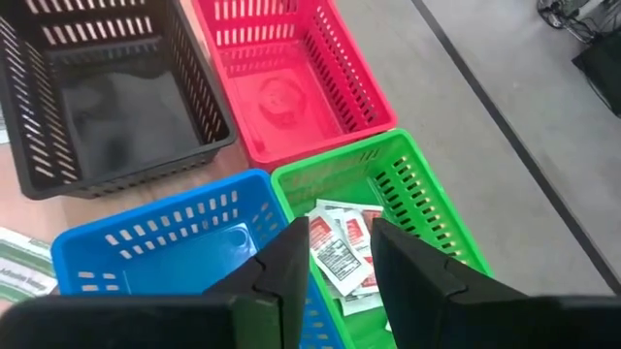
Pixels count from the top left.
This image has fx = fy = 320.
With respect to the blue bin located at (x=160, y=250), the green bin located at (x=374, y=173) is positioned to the right in the frame.
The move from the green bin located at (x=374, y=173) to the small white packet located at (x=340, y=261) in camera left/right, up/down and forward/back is 3.3 centimeters left, 6.3 centimeters down and 4.4 centimeters back.
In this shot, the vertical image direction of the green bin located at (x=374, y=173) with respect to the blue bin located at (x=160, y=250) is up.
